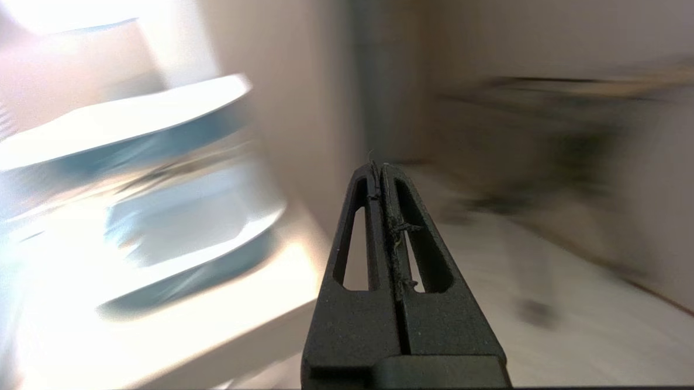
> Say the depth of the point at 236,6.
About 102.9 centimetres from the camera.
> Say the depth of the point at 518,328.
About 156.4 centimetres from the camera.
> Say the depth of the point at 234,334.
About 54.2 centimetres from the camera.
